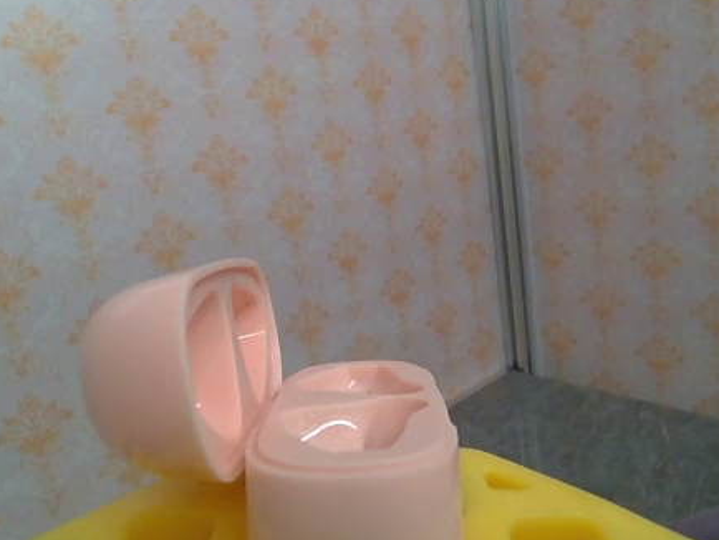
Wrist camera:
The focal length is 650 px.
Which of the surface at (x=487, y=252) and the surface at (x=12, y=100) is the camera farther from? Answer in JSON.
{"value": "surface at (x=487, y=252)"}

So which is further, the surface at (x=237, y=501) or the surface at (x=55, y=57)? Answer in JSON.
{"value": "surface at (x=55, y=57)"}

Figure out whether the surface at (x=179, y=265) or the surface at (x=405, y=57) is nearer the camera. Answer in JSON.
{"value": "surface at (x=179, y=265)"}

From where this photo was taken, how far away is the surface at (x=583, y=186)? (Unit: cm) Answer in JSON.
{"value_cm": 82.7}

